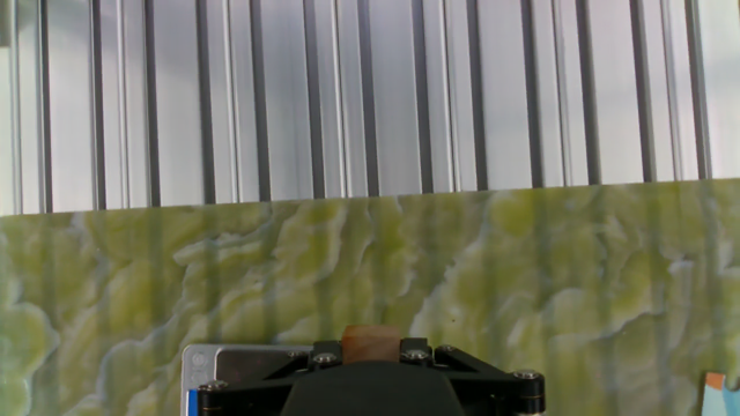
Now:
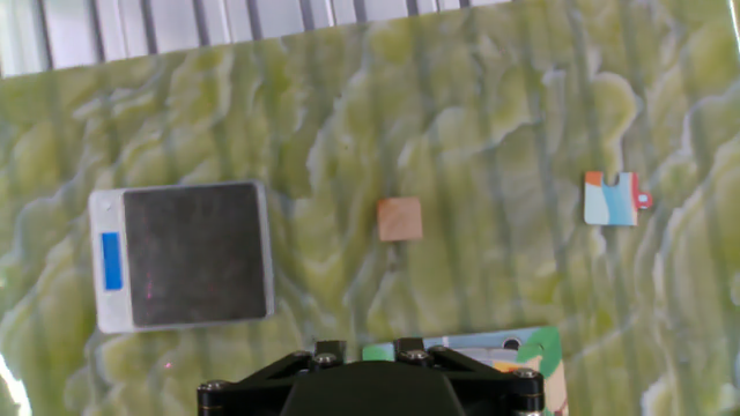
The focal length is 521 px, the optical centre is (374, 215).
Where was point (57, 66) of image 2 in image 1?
[162, 204]
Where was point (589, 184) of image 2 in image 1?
[709, 386]
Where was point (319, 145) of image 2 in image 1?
[426, 313]
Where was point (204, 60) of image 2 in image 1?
[316, 213]
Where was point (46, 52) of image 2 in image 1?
[152, 190]
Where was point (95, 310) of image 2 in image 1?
out of view
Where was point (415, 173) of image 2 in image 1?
[525, 354]
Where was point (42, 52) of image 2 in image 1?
[149, 189]
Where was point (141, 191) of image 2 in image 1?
[238, 349]
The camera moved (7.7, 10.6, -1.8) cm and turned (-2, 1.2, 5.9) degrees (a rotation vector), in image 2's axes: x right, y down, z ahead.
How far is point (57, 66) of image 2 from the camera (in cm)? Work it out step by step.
Same point in image 1: (162, 204)
Lens distortion: small
With the camera's turn undone = (162, 204) rotated by (2, -1.2, -5.9) degrees = (148, 208)
Parallax in y = 208 - 66 = 142 px
Pixels from centre = 208 - 215 = -7 px
Depth = (focal length * move down - pixels from centre * move ahead) / parallax = (521 * 10.6 - (-7) * (-1.8)) / 142 = (5522.6 - 12.6) / 142 = 5510 / 142 = 38.8 cm
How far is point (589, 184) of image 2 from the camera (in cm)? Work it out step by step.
Same point in image 1: (709, 386)
Lens distortion: small
With the camera's turn undone = (709, 386) rotated by (2, -1.2, -5.9) degrees = (705, 330)
Parallax in y = 330 - 184 = 146 px
Pixels from centre = 330 - 215 = 115 px
Depth = (focal length * move down - pixels from centre * move ahead) / parallax = (521 * 10.6 - 115 * (-1.8)) / 146 = (5522.6 - (-207)) / 146 = 5729.6 / 146 = 39.2 cm
